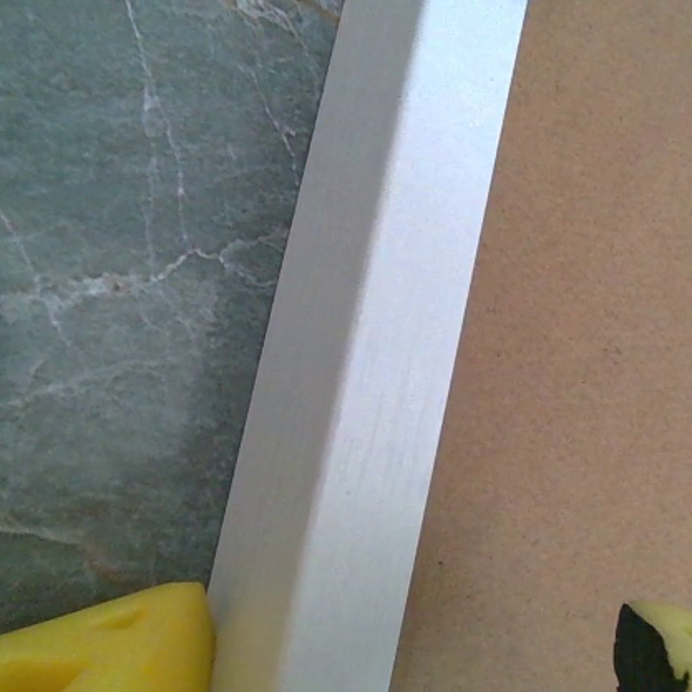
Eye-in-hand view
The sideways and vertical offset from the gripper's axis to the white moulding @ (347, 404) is 8 millimetres left and 37 millimetres up.
